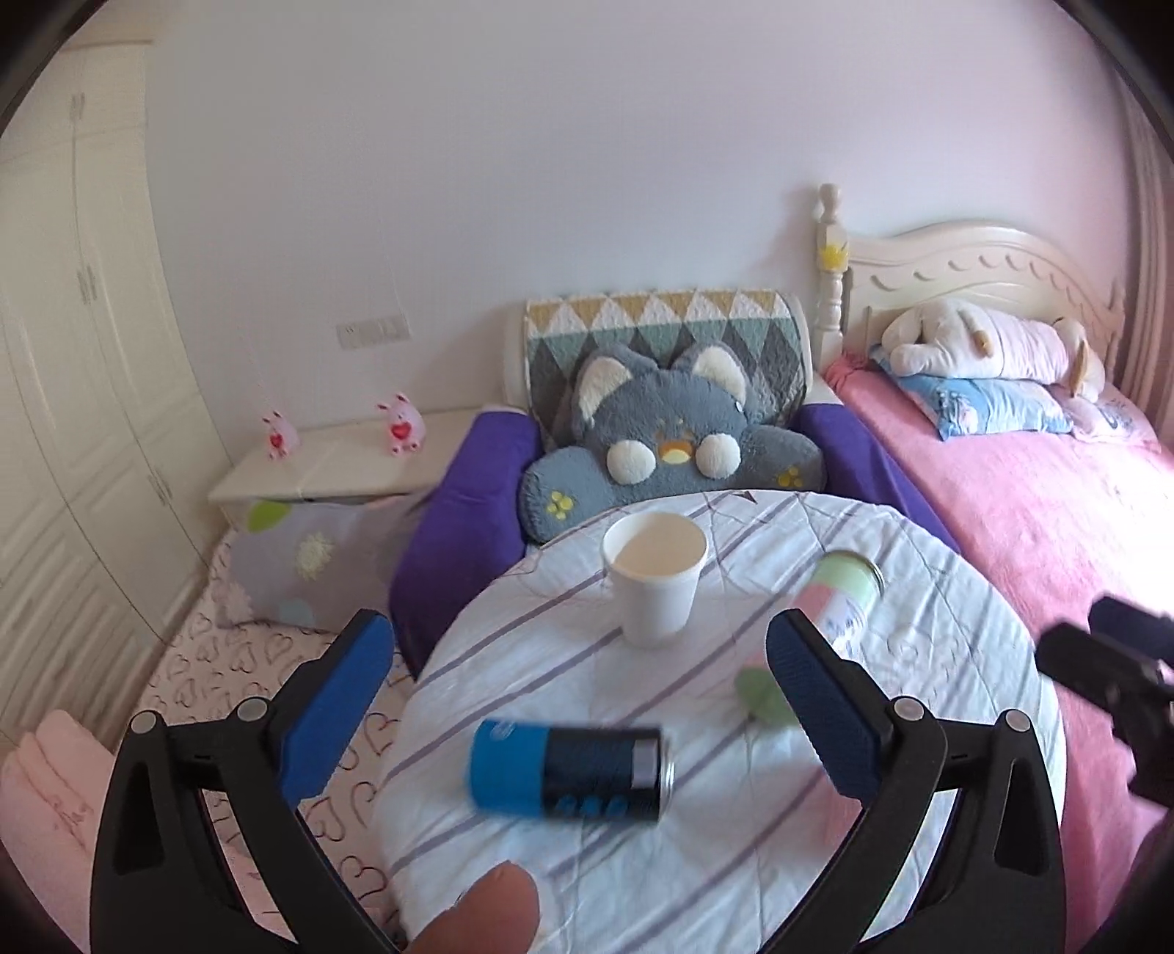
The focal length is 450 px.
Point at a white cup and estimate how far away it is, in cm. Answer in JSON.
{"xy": [654, 555], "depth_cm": 31.1}
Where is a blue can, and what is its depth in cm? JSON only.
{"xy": [532, 770], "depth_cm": 20.7}
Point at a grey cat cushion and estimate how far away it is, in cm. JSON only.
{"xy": [654, 432], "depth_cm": 89.1}
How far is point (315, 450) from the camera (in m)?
1.269
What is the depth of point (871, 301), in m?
0.973
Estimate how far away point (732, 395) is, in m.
0.906
